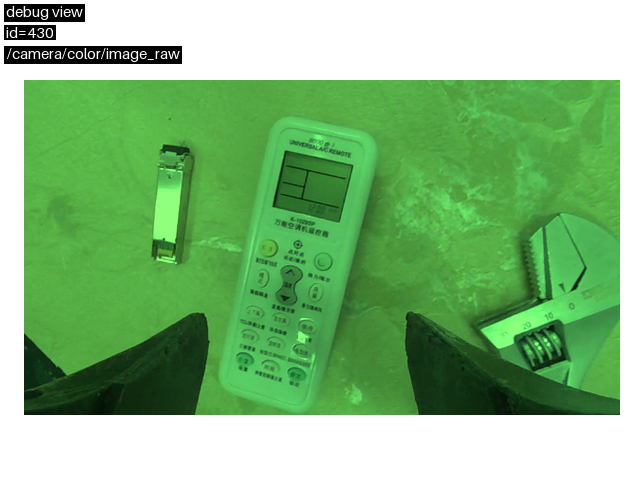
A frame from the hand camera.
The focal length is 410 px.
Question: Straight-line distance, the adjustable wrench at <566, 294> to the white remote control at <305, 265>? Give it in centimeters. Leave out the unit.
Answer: 11.2

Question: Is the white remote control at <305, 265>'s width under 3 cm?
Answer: No.

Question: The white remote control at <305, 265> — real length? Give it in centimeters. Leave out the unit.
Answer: 12.9

